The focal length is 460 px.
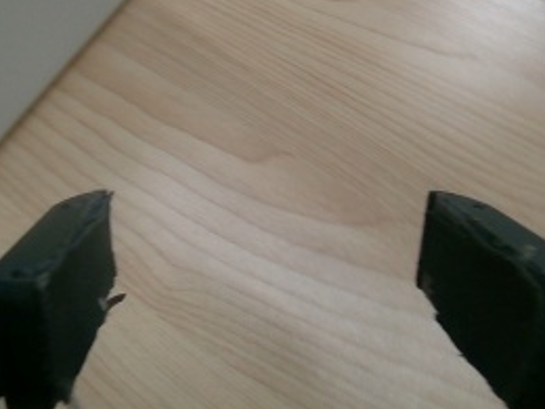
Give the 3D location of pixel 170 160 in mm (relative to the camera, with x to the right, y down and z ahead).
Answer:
(-42, -18, 184)

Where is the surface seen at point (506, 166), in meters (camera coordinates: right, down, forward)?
(0.098, -0.016, 0.202)

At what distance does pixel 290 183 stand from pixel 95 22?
0.368 ft

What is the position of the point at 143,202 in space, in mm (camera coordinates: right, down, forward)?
(-51, -1, 177)

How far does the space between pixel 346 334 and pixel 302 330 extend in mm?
16

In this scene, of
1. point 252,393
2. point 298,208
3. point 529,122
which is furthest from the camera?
point 529,122

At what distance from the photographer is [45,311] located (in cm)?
6.4

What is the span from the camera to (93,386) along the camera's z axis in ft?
0.498

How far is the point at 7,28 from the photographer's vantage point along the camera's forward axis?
151 millimetres

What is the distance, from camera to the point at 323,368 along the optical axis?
6.48 inches

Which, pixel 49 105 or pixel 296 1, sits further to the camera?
pixel 296 1

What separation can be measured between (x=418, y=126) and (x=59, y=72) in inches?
6.25

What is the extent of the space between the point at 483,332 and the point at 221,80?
5.96 inches

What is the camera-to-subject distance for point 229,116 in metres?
0.194

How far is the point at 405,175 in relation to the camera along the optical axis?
19.5 cm

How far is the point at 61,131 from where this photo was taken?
0.598 feet

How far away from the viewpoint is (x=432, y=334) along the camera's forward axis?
6.84 inches

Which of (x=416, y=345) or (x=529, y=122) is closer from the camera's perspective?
(x=416, y=345)

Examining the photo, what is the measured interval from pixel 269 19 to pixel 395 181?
3.77 inches

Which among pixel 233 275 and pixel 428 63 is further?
pixel 428 63

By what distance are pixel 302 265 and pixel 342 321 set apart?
0.025 metres

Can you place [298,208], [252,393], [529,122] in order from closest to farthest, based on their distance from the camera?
[252,393] < [298,208] < [529,122]

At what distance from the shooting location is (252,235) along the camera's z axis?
178mm
